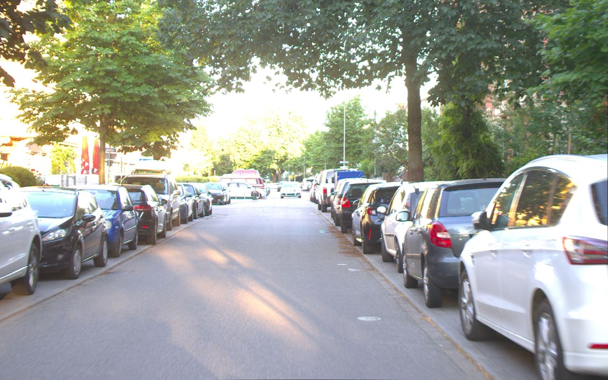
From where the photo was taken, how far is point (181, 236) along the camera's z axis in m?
30.5

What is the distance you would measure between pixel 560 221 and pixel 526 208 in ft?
3.68

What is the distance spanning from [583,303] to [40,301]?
930cm

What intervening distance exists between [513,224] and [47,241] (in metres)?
8.26

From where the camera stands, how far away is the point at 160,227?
25414 millimetres

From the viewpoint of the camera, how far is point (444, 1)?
22.6m

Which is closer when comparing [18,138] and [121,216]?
[121,216]

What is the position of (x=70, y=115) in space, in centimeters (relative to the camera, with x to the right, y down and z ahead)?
(-729, -220, 3414)

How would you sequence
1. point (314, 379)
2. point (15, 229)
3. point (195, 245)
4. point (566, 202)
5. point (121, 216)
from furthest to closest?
point (195, 245), point (121, 216), point (15, 229), point (314, 379), point (566, 202)

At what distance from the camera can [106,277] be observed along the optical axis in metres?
18.5

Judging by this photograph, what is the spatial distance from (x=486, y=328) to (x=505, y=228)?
105 centimetres

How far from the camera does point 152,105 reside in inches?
1331

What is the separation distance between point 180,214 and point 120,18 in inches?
254

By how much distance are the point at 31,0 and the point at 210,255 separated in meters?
7.10

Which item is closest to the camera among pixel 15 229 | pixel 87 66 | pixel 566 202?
pixel 566 202

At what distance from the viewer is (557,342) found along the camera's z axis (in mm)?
7263

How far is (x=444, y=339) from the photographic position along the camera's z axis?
10.7 m

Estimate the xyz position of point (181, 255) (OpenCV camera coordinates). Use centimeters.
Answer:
(-255, 146, 2302)

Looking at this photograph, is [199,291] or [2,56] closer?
[199,291]

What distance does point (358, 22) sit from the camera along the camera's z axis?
80.5 ft

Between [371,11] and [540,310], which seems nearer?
[540,310]

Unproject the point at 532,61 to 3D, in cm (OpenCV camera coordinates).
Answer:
(483, -259, 2275)

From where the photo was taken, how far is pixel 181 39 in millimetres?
29790
